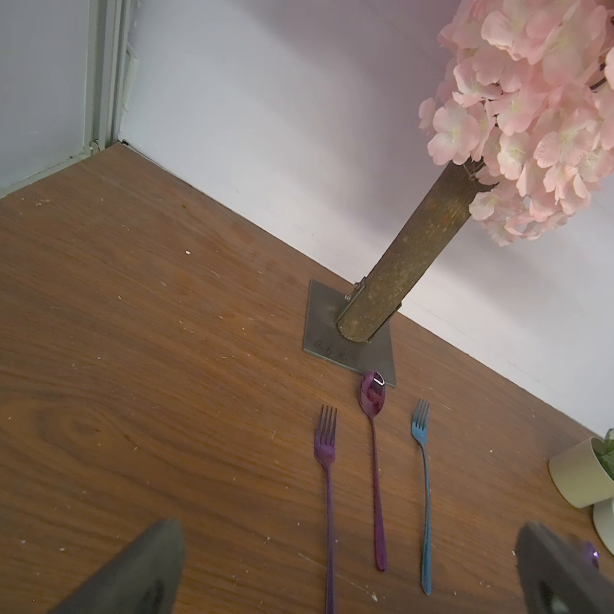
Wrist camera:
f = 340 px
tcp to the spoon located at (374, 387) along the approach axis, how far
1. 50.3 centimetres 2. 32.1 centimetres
2.
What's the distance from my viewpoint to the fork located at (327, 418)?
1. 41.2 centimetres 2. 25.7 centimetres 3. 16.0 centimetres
1.
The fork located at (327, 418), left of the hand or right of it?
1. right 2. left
2.
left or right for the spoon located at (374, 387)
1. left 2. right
2.
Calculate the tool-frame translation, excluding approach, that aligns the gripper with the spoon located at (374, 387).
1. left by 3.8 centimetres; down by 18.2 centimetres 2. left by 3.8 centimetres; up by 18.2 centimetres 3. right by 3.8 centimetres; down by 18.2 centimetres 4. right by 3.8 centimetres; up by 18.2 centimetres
3.
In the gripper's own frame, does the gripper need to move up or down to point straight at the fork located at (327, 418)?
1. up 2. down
2.
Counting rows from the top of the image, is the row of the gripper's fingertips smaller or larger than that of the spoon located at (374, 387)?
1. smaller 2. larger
2.
